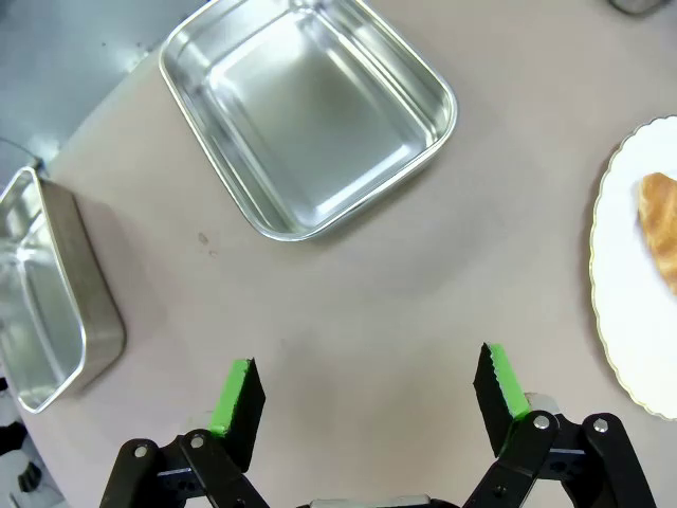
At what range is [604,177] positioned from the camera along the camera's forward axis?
0.20 meters

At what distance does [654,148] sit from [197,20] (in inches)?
13.12

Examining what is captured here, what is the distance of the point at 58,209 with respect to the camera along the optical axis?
25.2cm

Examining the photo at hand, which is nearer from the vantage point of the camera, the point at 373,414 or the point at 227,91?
the point at 373,414

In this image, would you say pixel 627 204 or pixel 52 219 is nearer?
pixel 627 204

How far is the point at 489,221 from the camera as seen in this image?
0.748ft

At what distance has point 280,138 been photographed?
25.2 centimetres

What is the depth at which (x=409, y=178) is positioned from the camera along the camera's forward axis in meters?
0.24

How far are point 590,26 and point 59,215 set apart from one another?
457 mm

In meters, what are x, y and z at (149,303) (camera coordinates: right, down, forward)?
(-0.142, 0.033, 0.265)

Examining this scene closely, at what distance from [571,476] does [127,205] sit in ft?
1.06

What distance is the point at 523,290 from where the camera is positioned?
220mm

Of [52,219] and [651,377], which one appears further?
[52,219]

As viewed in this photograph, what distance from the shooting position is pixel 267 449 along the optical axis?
241 millimetres

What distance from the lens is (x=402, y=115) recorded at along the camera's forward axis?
0.24 m

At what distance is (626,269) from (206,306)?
28.4cm

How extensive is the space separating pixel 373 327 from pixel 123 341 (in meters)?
0.19

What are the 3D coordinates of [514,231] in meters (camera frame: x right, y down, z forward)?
(0.111, -0.018, 0.224)

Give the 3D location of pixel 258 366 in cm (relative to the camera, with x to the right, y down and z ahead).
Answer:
(-5.3, 7.1, 24.6)

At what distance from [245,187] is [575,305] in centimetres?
21.7

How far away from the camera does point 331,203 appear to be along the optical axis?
243 millimetres
